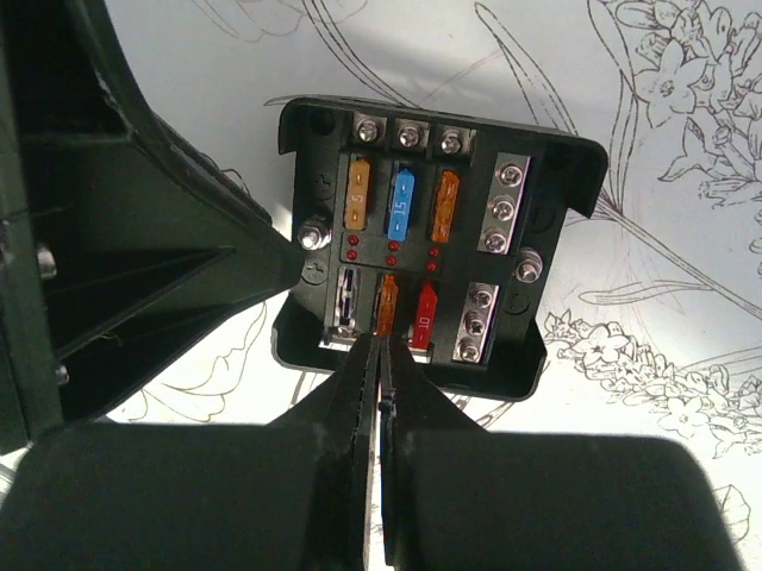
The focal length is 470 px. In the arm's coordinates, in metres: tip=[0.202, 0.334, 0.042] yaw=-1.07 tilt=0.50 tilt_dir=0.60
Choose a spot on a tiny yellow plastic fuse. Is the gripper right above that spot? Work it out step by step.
Tiny yellow plastic fuse: pixel (387, 296)
Where the gripper would land: (375, 301)
Error right in the picture ≈ 0.006 m
Error up in the picture ≈ 0.016 m
Picture right, in the arm's axes = (cos(yaw), sin(yaw)) = (cos(-1.07), sin(-1.07)) = (0.480, -0.877)
Picture up, in the arm's axes = (-sin(yaw), cos(yaw)) = (0.877, 0.480)
Move = error right · picture right + error up · picture up = 0.006 · (0.480, -0.877) + 0.016 · (0.877, 0.480) = (0.017, 0.002) m
New position = tip + move = (0.202, 0.334) + (0.017, 0.002) = (0.219, 0.336) m
Distance to move = √(0.017² + 0.002²) = 0.017 m
Lined up (within 0.02 m)? 0.017 < 0.02, so yes
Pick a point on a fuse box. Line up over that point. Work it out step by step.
Fuse box: pixel (430, 213)
Where the gripper would land: (375, 301)
Error right in the picture ≈ 0.019 m
Error up in the picture ≈ 0.042 m
Picture right, in the arm's axes = (cos(yaw), sin(yaw)) = (cos(-1.07), sin(-1.07)) = (0.480, -0.877)
Picture up, in the arm's axes = (-sin(yaw), cos(yaw)) = (0.877, 0.480)
Move = error right · picture right + error up · picture up = 0.019 · (0.480, -0.877) + 0.042 · (0.877, 0.480) = (0.046, 0.003) m
New position = tip + move = (0.202, 0.334) + (0.046, 0.003) = (0.248, 0.337) m
Distance to move = √(0.046² + 0.003²) = 0.046 m
Already lined up (within 0.02 m)? 0.046 ≥ 0.02, so no
